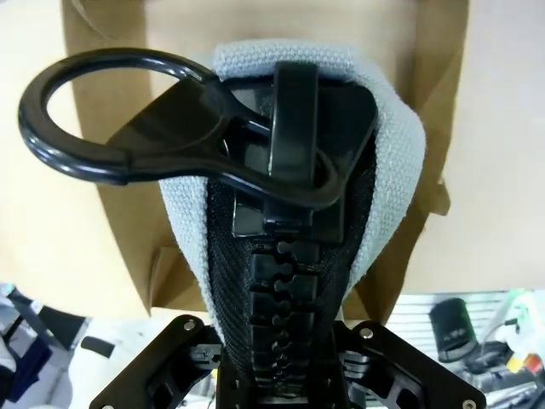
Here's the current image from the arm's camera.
- Check which of the point at (76, 235) and the case at (289, 213) is farther from the camera. Reply in plain English.
- That's the point at (76, 235).
- Check which of the point at (511, 265) and the point at (520, 143) is farther from the camera. Reply in plain English.
- That's the point at (511, 265).
- Check which of the point at (484, 110) and the point at (501, 361) is farther from the camera. Reply in plain English.
- That's the point at (501, 361).
- Check which of the point at (377, 29) and the point at (169, 234) is farther from the camera. Reply in plain English.
- That's the point at (169, 234).
- For the log: distance between the point at (511, 265) and the case at (289, 213)? Reply in plain English.
- My estimate is 13.0 inches.
